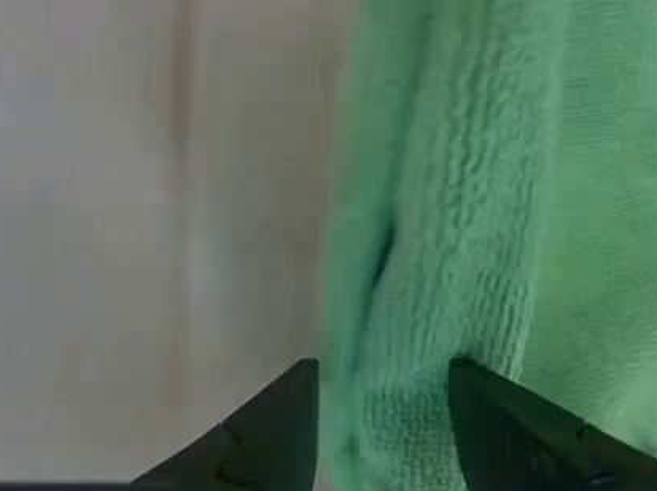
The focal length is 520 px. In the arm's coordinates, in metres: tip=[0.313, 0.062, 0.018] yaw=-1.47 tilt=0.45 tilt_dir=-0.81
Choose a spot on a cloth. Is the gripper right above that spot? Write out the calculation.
Cloth: pixel (463, 302)
Going straight down, the gripper lands at: (387, 376)
Error right in the image: about 0.011 m
Error up in the image: about 0.017 m
Image right, in the arm's axes = (cos(yaw), sin(yaw)) = (cos(-1.47), sin(-1.47)) = (0.101, -0.995)
Image up, in the arm's axes = (-sin(yaw), cos(yaw)) = (0.995, 0.101)
Move = error right * image right + error up * image up = 0.011 * (0.101, -0.995) + 0.017 * (0.995, 0.101) = (0.018, -0.009) m
Goal = tip + move = (0.313, 0.062) + (0.018, -0.009) = (0.331, 0.053) m
Distance to move = sqrt(0.018^2 + (-0.009)^2) = 0.02012 m
Lined up (within 0.02 m)? 0.02012 >= 0.02, so no
